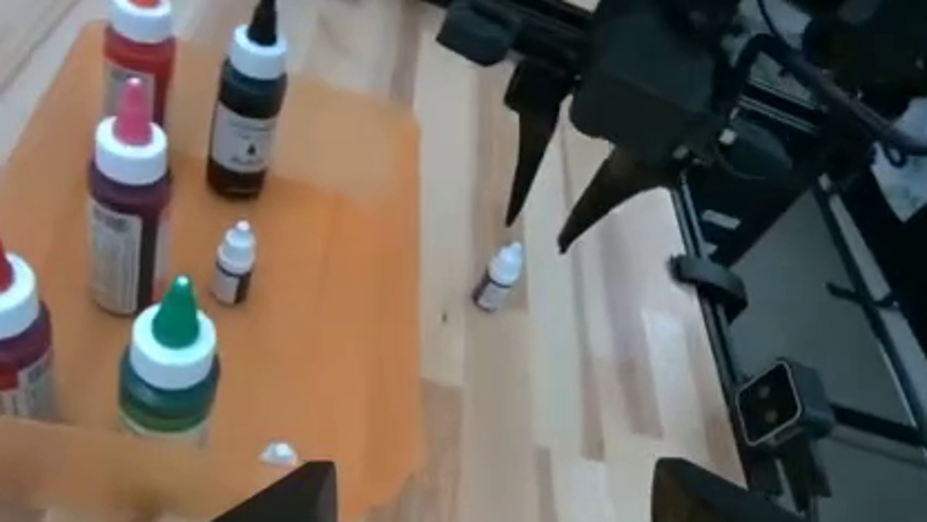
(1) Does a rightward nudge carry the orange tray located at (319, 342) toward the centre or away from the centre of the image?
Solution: Toward the centre.
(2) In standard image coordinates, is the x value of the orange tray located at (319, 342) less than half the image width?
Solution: Yes.
